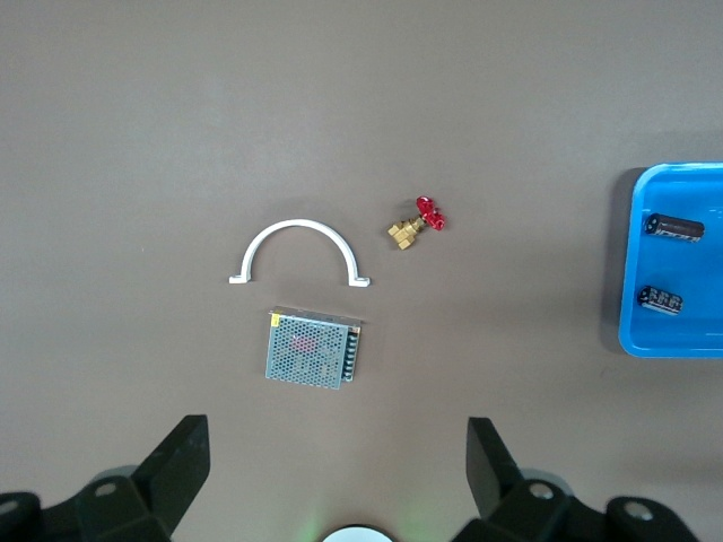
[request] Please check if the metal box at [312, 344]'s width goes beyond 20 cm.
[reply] No
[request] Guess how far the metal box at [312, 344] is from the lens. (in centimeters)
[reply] About 62.3 cm
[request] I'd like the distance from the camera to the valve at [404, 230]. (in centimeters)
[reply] About 59.6 cm
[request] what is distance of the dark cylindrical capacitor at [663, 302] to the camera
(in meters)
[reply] About 0.595 m
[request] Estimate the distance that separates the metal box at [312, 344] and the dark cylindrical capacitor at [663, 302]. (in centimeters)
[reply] About 48.9 cm
